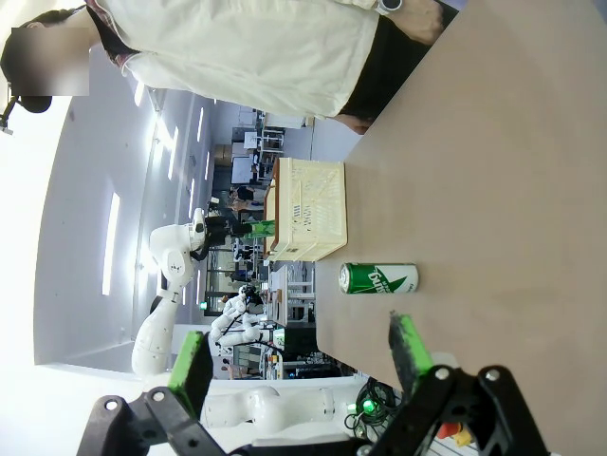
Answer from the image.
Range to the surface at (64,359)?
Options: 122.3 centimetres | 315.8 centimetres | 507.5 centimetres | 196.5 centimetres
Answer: 196.5 centimetres
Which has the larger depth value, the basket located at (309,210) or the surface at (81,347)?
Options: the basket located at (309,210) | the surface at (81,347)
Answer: the surface at (81,347)
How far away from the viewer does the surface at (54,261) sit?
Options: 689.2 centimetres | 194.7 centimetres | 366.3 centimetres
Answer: 194.7 centimetres
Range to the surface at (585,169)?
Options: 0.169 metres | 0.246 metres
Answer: 0.246 metres
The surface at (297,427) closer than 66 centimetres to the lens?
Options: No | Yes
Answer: No
